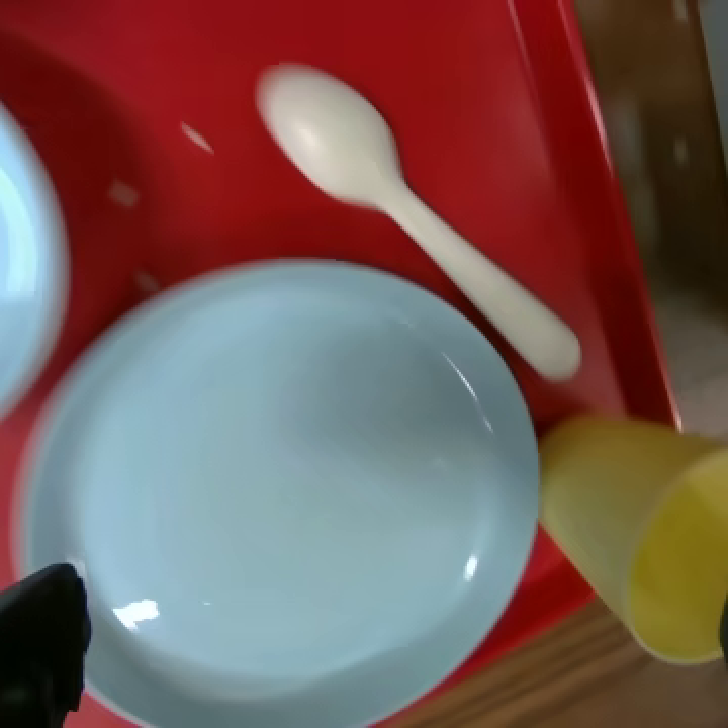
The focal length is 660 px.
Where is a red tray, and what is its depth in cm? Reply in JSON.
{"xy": [114, 73], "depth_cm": 20.4}
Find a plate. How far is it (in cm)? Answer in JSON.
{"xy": [280, 488], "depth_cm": 24.6}
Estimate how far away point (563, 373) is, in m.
0.27
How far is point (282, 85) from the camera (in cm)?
21.8
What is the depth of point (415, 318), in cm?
25.0
